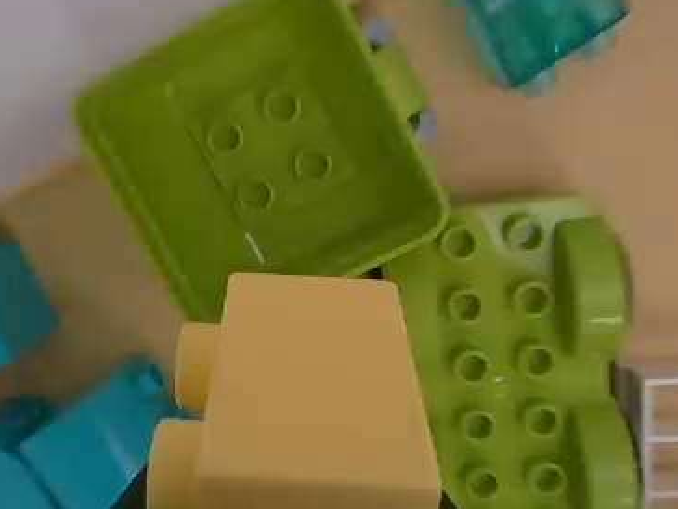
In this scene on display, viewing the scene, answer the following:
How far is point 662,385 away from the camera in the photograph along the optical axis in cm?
20.8

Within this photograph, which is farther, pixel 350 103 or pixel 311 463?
pixel 350 103

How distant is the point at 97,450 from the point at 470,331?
110 mm

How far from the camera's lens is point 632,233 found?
21.2 centimetres

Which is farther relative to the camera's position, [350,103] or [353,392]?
[350,103]

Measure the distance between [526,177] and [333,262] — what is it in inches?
2.61

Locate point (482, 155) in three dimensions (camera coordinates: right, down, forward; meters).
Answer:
(0.040, -0.028, 0.209)

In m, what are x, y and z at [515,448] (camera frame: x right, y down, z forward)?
(0.047, 0.052, 0.201)

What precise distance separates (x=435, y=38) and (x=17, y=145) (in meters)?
0.131

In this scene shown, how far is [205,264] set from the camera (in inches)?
7.21

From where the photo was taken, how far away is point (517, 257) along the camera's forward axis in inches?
7.57

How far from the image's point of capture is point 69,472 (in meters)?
0.205

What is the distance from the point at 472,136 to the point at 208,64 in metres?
0.078

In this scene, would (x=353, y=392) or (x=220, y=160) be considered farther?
(x=220, y=160)

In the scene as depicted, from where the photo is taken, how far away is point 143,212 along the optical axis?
0.173m

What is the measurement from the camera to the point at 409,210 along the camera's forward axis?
0.587 ft

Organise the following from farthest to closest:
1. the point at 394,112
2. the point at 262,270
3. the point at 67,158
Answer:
1. the point at 67,158
2. the point at 262,270
3. the point at 394,112

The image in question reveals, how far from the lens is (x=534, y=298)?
0.633ft

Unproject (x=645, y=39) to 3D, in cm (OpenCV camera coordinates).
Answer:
(8.2, -5.8, 20.0)

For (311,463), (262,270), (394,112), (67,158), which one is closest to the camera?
(311,463)

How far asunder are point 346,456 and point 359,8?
0.533 ft

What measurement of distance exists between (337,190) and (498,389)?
6.8 cm

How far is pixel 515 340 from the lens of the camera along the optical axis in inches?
7.68
